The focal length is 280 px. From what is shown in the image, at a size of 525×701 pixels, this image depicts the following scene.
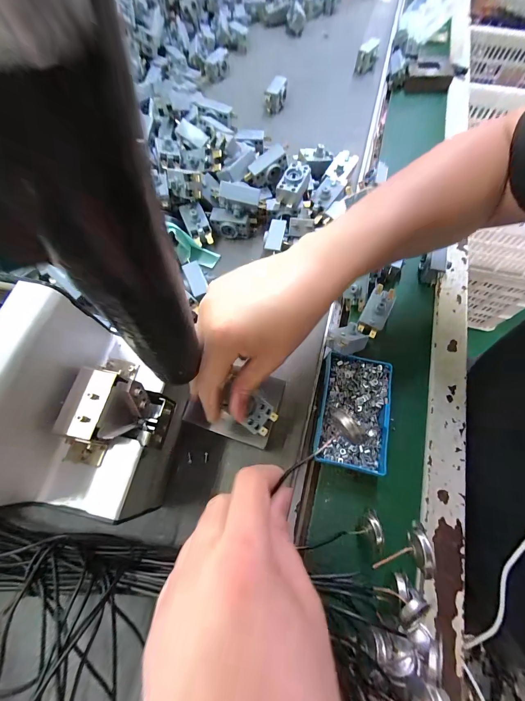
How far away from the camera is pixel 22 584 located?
0.211m

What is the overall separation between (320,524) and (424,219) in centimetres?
27.4

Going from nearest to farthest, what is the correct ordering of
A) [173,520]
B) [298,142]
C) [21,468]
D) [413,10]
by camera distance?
[21,468]
[173,520]
[298,142]
[413,10]

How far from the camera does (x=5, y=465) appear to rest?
174 millimetres

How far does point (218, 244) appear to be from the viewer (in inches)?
14.06

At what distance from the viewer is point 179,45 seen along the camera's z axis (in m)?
0.486

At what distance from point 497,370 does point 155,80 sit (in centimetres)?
63.4

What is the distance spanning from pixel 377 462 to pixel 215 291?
0.227m

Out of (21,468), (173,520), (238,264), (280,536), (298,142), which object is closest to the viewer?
(280,536)

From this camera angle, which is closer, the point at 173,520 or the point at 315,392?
the point at 173,520

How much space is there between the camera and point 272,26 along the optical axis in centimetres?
53.6

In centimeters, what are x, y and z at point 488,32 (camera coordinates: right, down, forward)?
(70.4, -99.0, 87.3)

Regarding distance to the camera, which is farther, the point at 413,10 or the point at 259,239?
the point at 413,10

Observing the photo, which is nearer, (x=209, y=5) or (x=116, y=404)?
(x=116, y=404)

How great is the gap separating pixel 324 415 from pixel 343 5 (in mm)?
803

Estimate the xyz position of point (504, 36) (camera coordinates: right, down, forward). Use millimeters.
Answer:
(761, -986, 881)

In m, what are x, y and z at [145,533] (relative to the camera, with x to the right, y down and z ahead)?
(-0.102, 0.160, 0.246)

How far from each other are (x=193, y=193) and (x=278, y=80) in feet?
0.930

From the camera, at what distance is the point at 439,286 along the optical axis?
36.2 centimetres

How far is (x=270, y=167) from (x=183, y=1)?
1.438 feet

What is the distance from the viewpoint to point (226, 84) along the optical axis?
1.586 ft

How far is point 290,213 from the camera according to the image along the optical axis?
0.346 m

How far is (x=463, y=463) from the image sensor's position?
282 millimetres
